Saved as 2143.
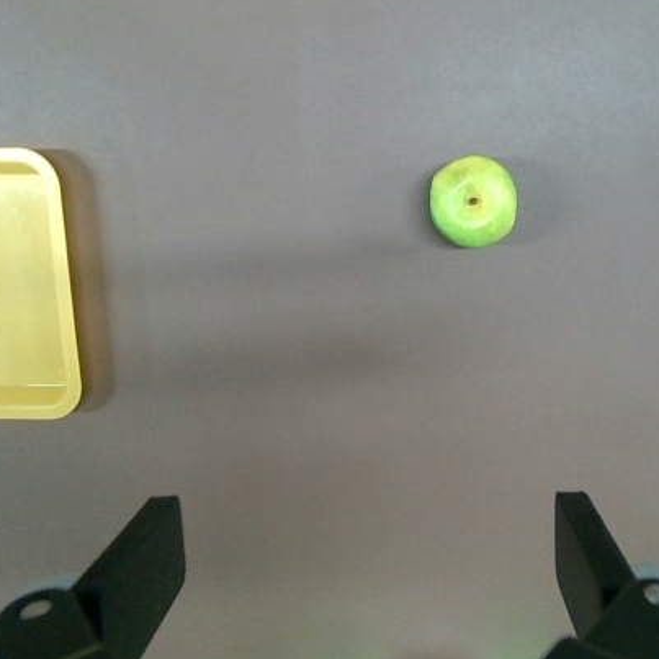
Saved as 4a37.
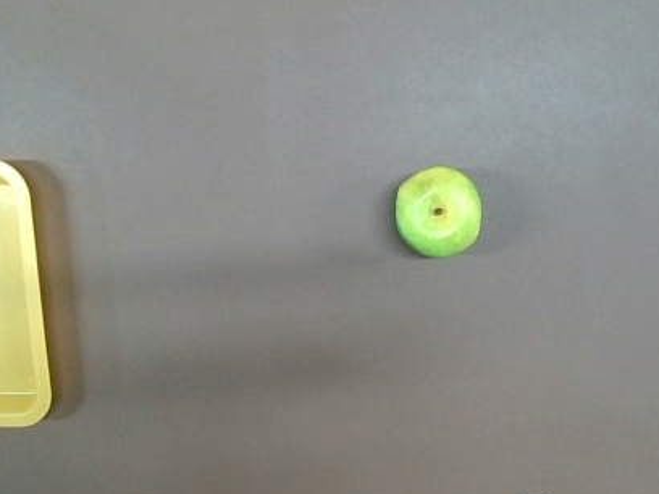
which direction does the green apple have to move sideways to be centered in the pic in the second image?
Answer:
Left
